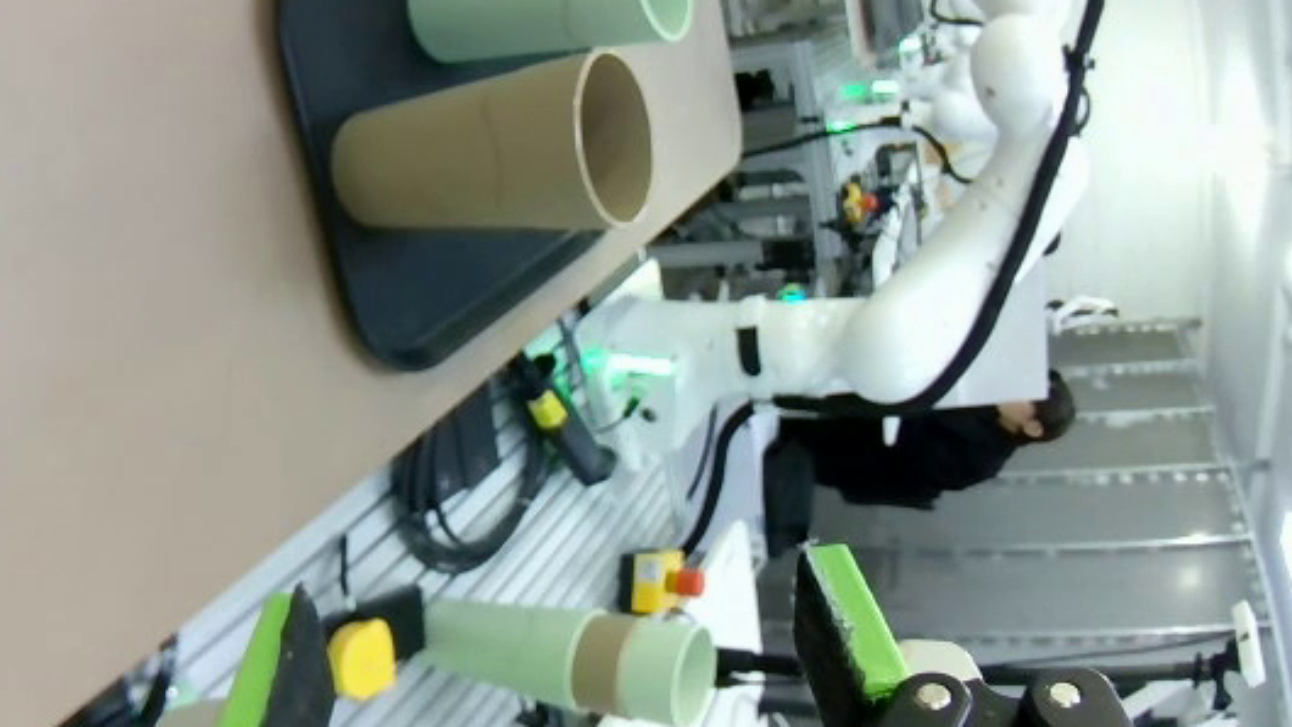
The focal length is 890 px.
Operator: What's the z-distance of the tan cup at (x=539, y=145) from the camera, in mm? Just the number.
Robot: 394
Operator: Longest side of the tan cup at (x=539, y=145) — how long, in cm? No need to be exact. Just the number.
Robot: 17
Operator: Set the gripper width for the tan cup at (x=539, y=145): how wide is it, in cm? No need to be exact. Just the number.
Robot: 7
